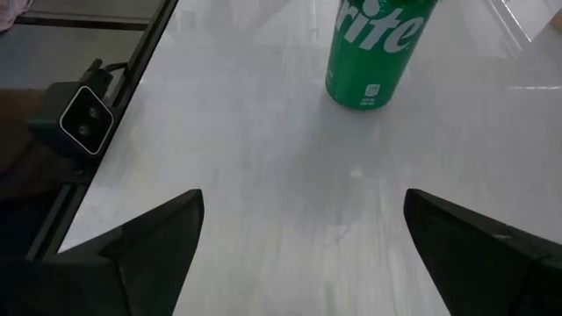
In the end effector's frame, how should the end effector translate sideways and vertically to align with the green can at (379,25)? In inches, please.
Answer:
2.2 to the right, 2.8 up
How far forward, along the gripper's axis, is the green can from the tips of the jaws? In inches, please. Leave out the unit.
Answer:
4.4
